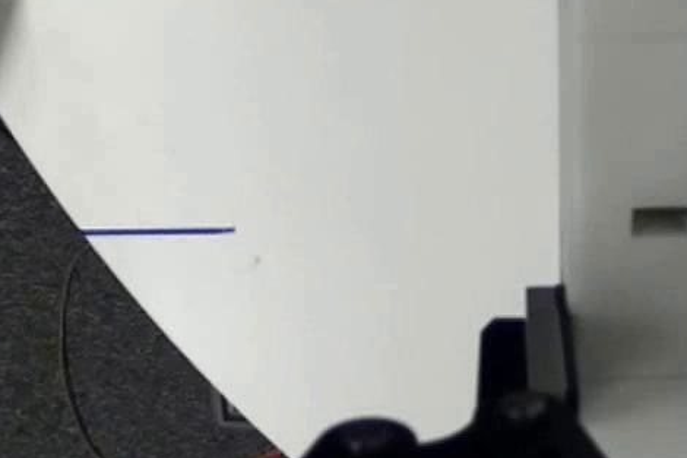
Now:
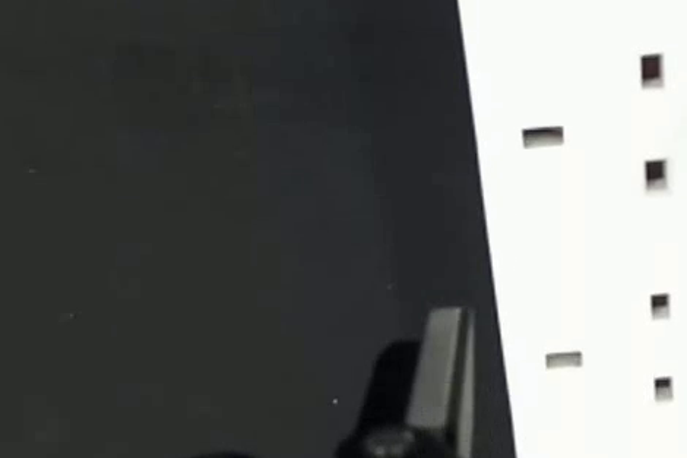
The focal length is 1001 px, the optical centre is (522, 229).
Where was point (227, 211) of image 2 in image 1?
out of view
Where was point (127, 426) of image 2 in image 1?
out of view
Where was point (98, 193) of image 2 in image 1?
out of view
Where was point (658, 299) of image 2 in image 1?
out of view
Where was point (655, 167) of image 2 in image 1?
out of view
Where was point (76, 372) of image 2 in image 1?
out of view
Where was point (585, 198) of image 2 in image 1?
out of view
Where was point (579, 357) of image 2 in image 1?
out of view
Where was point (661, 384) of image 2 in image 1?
out of view
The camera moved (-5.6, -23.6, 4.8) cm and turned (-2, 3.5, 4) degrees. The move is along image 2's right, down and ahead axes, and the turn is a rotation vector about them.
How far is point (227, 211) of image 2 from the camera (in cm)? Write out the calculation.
Match in image 1: out of view, so can't triangulate
Estimated depth ≈ 23.2 cm
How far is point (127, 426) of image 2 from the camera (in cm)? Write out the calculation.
Match in image 1: out of view, so can't triangulate
Estimated depth ≈ 25.9 cm
